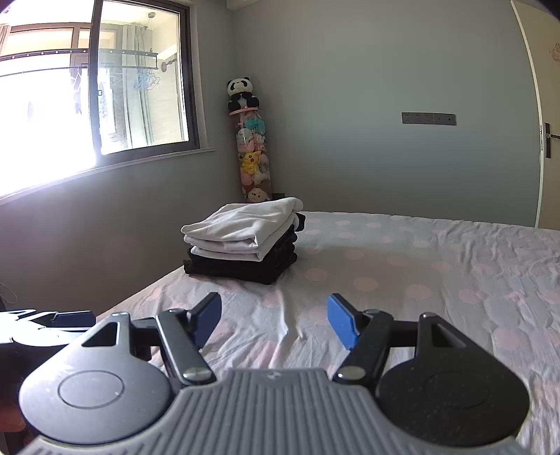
What's the depth of the point at (204, 252) in this frame? (Unit: m) Digits only.
=> 0.77
Identify the one closer to the camera: the point at (374, 245) or the point at (207, 133).
=> point at (374, 245)
Which of the two, the point at (255, 176) or the point at (113, 129), is further from the camera?
=> point at (255, 176)
For this image, determine the depth of the point at (206, 198). (Unit: m) Digits only.
=> 2.01
